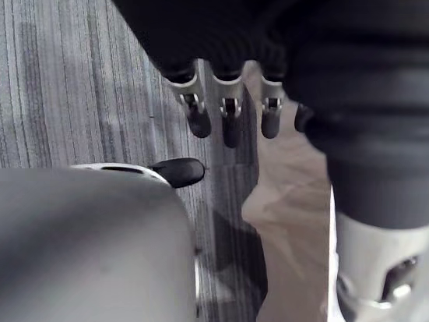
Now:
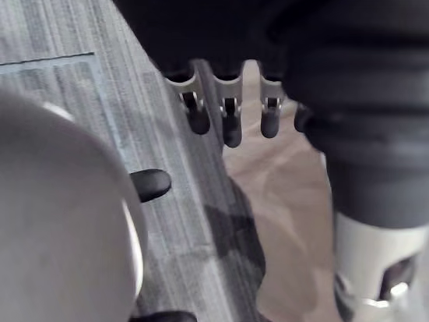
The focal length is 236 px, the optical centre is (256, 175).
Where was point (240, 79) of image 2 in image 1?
on the gripper
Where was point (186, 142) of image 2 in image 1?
hidden
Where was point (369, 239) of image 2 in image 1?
on the gripper
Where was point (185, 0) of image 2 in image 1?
on the gripper
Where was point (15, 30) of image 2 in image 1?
out of view
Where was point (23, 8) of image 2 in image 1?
out of view
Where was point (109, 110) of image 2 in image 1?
hidden
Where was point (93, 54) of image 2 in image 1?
out of view
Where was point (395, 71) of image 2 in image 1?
on the gripper
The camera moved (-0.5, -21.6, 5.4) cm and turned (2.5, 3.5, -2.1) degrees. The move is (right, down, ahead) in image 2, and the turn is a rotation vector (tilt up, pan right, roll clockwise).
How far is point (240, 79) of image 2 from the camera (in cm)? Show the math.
Same point in image 1: it moves with the camera, so can't triangulate
Depth ≈ 14.3 cm
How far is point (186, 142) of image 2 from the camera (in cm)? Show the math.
Same point in image 1: hidden, so can't triangulate
Depth ≈ 57.2 cm
